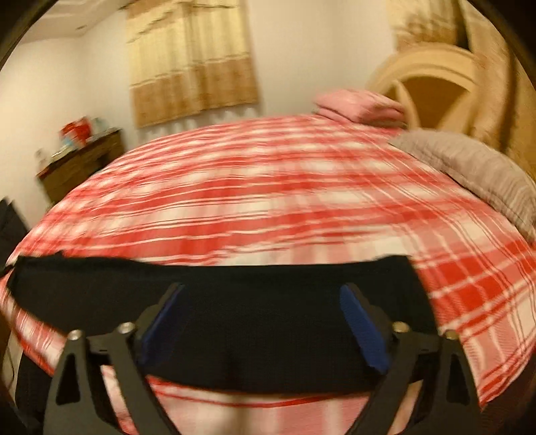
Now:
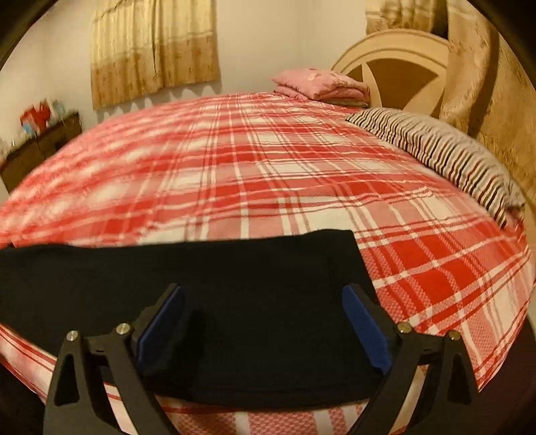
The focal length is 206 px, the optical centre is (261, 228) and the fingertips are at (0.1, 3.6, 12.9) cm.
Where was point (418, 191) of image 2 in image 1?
[458, 217]
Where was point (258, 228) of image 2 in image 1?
[331, 254]
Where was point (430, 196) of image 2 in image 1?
[468, 220]
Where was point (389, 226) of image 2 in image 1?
[435, 250]
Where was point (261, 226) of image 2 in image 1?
[333, 252]
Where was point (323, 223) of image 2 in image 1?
[382, 248]
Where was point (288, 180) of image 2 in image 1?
[347, 209]
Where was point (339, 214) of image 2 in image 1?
[395, 240]
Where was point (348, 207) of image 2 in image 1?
[401, 234]
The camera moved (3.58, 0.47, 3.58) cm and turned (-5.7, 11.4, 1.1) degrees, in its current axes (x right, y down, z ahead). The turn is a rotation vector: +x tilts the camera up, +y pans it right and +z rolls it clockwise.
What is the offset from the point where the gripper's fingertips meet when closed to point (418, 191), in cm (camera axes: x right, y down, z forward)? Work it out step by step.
Match in image 1: (458, 217)
Lens distortion: too large to triangulate
Depth by eye ≈ 22.7 cm
Right of the camera ≈ 22.4 cm
Down from the camera ≈ -5.2 cm
From the fingertips = (right, down, depth) − fingertips = (22.4, -5.2, 22.7) − (0.1, 3.6, 12.9) = (22.3, -8.8, 9.8) cm
Between the fingers? no
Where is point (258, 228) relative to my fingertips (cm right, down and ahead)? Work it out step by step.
Match in image 1: (331, 254)
Lens distortion: too large to triangulate
Depth by eye ≈ 19.3 cm
Right of the camera = (x − centre x) × depth ÷ focal length = (258 − 261) × 19.3 ÷ 206 = -0.3 cm
Down from the camera = (y − centre y) × depth ÷ focal length = (228 − 228) × 19.3 ÷ 206 = 0.0 cm
From the fingertips = (right, down, depth) − fingertips = (-0.3, 0.0, 19.3) − (0.1, 3.6, 12.9) = (-0.4, -3.6, 6.4) cm
Between the fingers? no
